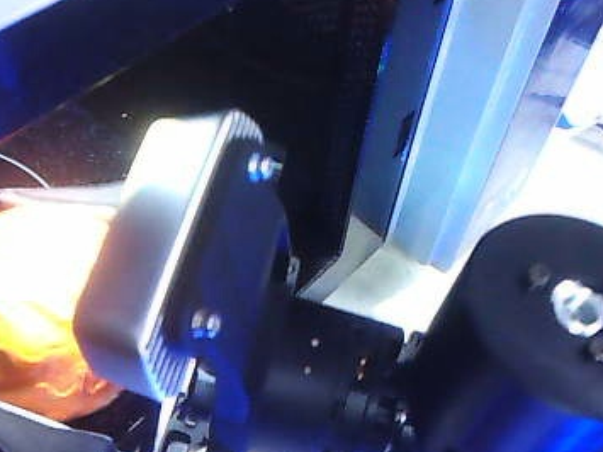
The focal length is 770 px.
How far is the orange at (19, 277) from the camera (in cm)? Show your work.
True size ~ 7.0 cm
Edges: (16, 202), (25, 407)
Size in the image = sqrt((25 - 16)**2 + (407 - 202)**2) = 205 px
Distance = focal length * true size / size in the image = 770 * 7.0 / 205 = 26.3 cm
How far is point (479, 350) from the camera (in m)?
0.19
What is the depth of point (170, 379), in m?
0.18
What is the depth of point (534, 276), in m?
0.20
